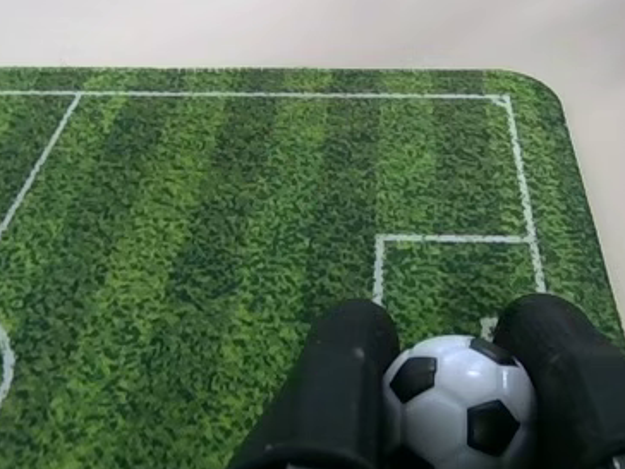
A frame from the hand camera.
1. between the tiny black-and-white soccer ball located at <455, 418> and the spot at <129, 377> which is further from camera
spot at <129, 377>
2. The tiny black-and-white soccer ball located at <455, 418> to the spot at <447, 24>, how far? Use cm.
15.1
3. I want to know how far the spot at <60, 157> is from the camera. Use cm.
16.5
4. For this photo, is the spot at <395, 35> or the spot at <16, 261> closer to the camera?
spot at <16, 261>
5. The spot at <447, 24> vs the spot at <153, 351>: is the first one nearer the camera?
No.
6. Guess how far the spot at <510, 55> is from the lens. Use cm.
18.2
7. Distance of the spot at <153, 351> relative to the spot at <510, 55>? Use cm.
12.3
